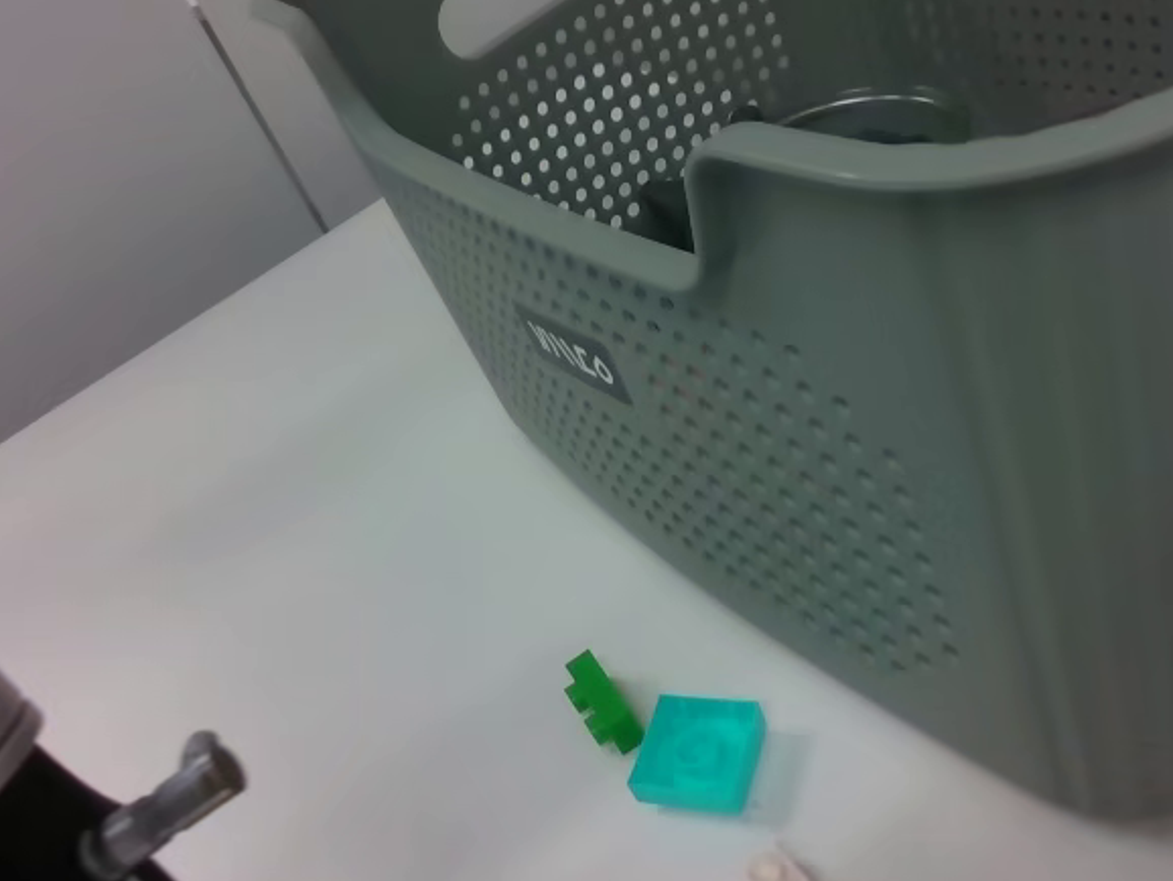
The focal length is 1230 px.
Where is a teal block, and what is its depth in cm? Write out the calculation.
Pixel: (701, 752)
Edges: (643, 744), (757, 760)
Size in the image = √((757 − 643)² + (760 − 744)²) = 115 px
True size ≈ 3.3 cm
Distance = focal length × true size / size in the image = 1230 × 3.3 / 115 = 35.3 cm
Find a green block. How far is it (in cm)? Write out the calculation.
Pixel: (597, 697)
Edges: (570, 661), (630, 750)
Size in the image = √((630 − 570)² + (750 − 661)²) = 107 px
True size ≈ 3.4 cm
Distance = focal length × true size / size in the image = 1230 × 3.4 / 107 = 39.1 cm
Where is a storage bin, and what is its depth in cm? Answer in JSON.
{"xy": [912, 417], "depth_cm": 22.9}
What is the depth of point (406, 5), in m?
0.460
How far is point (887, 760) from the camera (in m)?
0.338
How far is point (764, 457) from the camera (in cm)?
29.0
